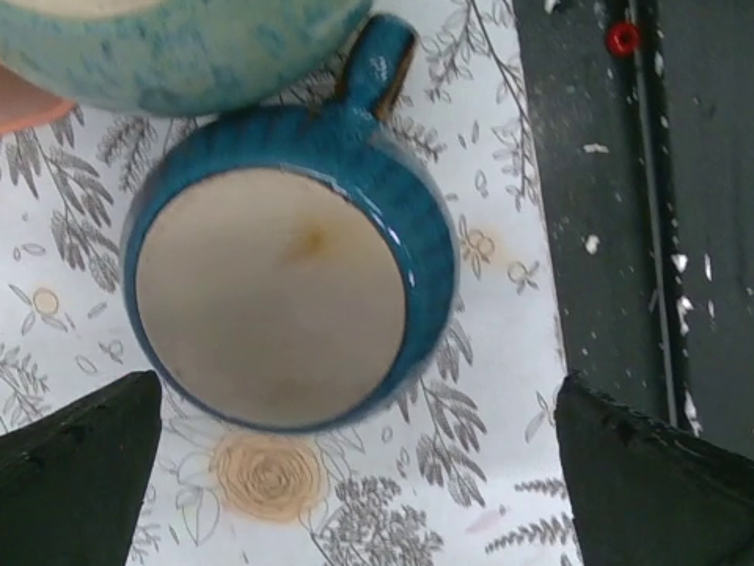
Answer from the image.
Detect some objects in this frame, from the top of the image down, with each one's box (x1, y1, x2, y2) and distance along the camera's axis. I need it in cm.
1. blue ceramic mug: [123, 16, 459, 432], 15.0 cm
2. small red ring: [605, 20, 641, 58], 18.8 cm

